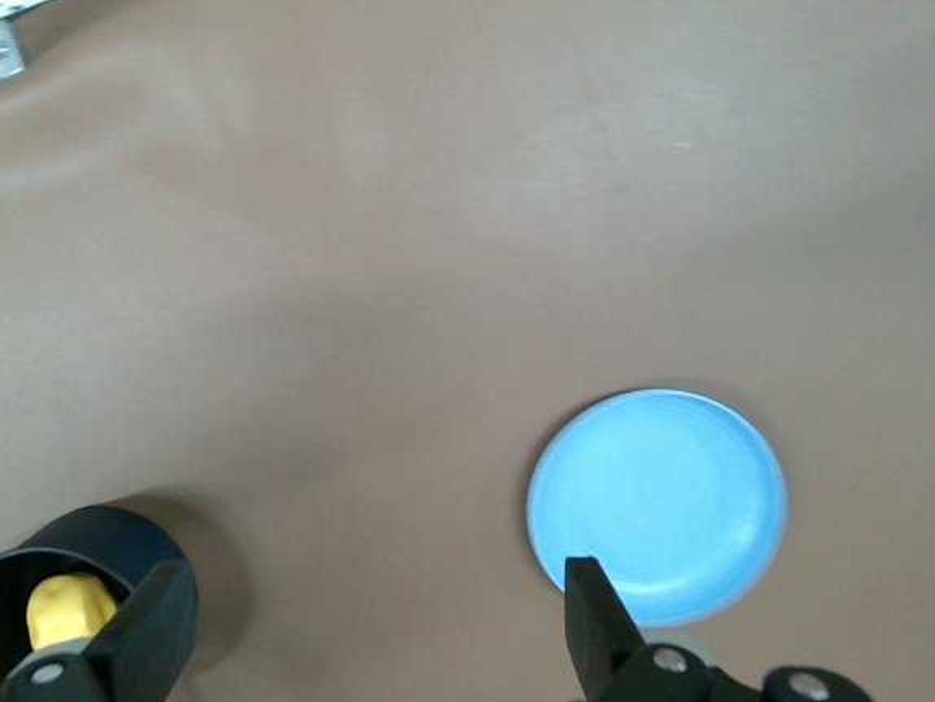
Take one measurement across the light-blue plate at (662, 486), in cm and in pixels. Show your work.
Physical span ≈ 20.0 cm
Edge pixels: (545, 451), (773, 556)
Span in pixels = sqrt((773 - 545)^2 + (556 - 451)^2) = 251 px
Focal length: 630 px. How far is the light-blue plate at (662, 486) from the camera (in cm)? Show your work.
Distance = focal length * physical span / span in pixels = 630 * 20.0 / 251 = 50.2 cm
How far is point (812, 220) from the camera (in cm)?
47.5
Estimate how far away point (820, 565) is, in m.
0.521
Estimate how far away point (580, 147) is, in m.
0.475
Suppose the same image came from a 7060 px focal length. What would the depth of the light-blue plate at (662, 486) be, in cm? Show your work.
Distance = focal length * physical span / span in pixels = 7060 * 20.0 / 251 = 562.5 cm
